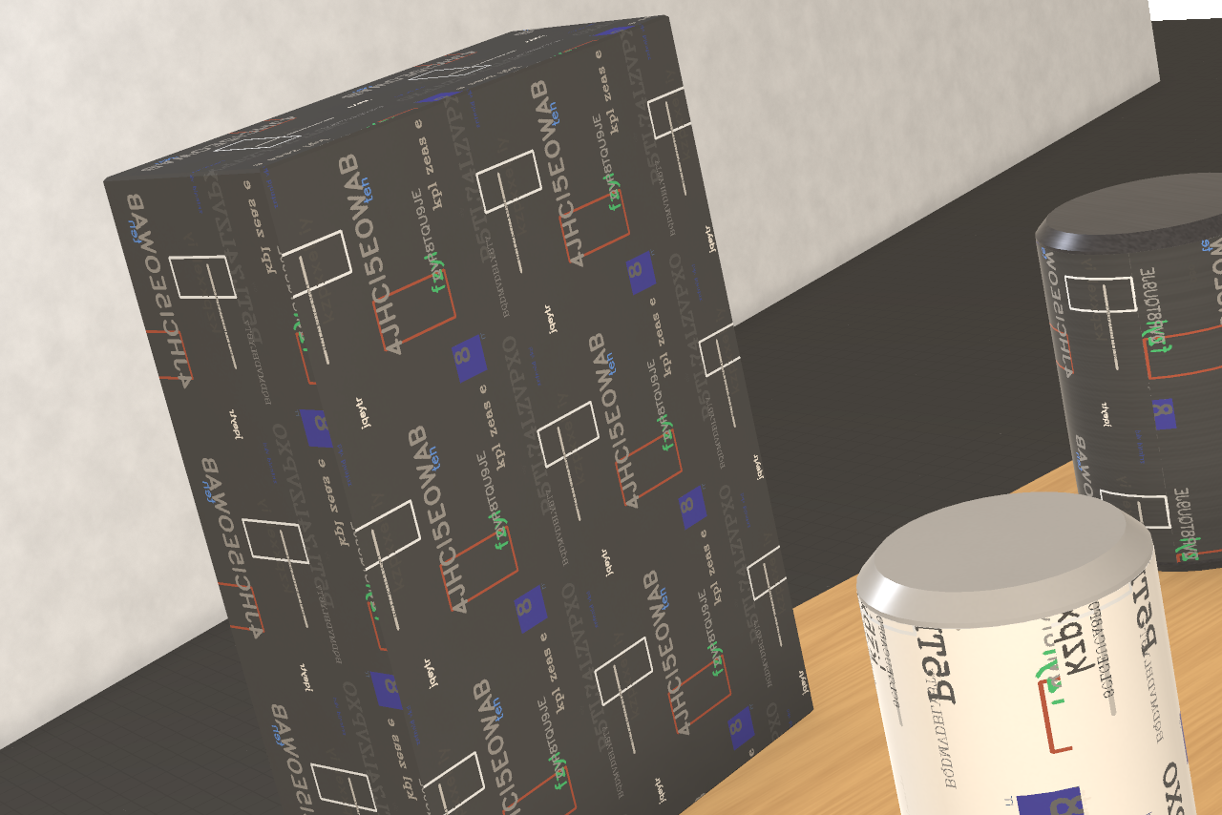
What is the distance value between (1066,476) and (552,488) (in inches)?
11.27

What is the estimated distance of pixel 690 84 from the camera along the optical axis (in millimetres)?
4183

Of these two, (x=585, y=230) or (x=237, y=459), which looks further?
(x=585, y=230)

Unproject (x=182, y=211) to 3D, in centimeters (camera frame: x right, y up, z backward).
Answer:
(-10.0, 4.6, -53.5)

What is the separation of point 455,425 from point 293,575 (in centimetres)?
5.4

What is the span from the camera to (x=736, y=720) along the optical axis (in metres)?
0.646

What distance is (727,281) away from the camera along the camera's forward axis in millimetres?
4281

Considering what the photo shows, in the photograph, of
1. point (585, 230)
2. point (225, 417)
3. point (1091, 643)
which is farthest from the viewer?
point (585, 230)

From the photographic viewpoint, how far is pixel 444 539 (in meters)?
0.558

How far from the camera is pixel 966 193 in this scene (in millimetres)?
4919

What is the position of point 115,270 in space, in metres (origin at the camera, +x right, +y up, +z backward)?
(-0.693, 0.191, -3.198)

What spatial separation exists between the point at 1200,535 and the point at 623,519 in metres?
0.201

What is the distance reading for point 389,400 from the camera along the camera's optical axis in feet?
1.782

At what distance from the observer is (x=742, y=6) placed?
4298 millimetres

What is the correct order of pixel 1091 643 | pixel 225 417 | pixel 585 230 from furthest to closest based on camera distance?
1. pixel 585 230
2. pixel 225 417
3. pixel 1091 643

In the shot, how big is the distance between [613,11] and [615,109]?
3467 millimetres

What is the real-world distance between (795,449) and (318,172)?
119.53 inches

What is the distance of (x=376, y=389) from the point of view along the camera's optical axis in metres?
0.540

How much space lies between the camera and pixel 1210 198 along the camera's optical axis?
2.288 feet

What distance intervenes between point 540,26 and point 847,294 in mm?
855

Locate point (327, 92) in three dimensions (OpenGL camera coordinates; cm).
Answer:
(-43.2, 48.2, -349.9)

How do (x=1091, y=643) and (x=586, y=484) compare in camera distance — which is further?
(x=586, y=484)
